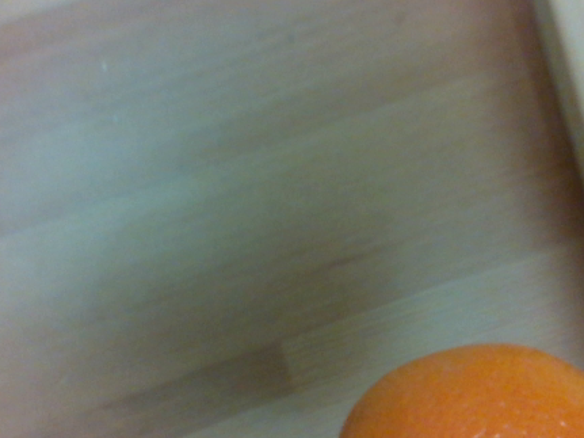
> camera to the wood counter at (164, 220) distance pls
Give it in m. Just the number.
0.187
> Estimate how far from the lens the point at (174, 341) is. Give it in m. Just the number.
0.191
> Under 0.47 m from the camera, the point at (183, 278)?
Yes.
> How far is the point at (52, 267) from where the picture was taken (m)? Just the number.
0.185
